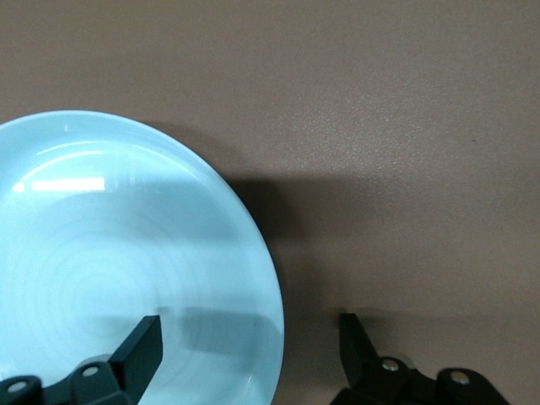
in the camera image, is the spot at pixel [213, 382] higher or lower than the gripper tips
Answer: The spot at pixel [213, 382] is lower in the camera image.
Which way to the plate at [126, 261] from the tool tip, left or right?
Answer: The plate at [126, 261] lies to the gripper's left.
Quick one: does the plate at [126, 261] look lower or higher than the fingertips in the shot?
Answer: The plate at [126, 261] is higher in the shot.
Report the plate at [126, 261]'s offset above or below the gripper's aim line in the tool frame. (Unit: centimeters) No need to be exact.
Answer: In the gripper frame, the vertical correction needed to align with the plate at [126, 261] is 3 cm up.
